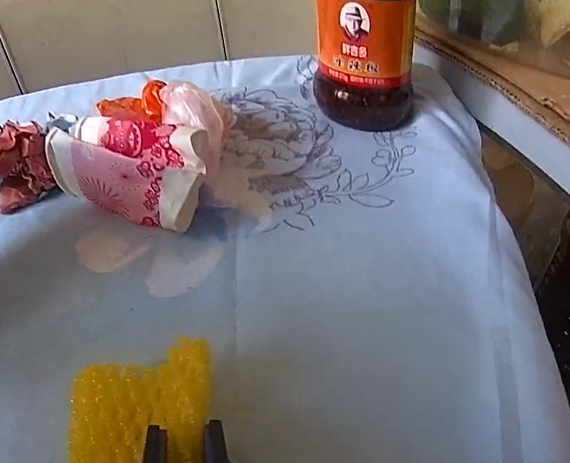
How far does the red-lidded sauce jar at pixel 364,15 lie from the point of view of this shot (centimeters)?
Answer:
22.2 centimeters
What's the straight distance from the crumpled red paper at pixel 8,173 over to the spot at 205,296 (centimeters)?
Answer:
13.9 centimeters
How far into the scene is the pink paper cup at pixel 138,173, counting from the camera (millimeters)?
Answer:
188 millimeters
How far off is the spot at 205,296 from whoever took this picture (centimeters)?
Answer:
18.1 centimeters
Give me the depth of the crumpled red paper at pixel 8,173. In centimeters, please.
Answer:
21.3 centimeters
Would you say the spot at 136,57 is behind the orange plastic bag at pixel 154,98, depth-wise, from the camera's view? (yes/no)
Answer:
yes
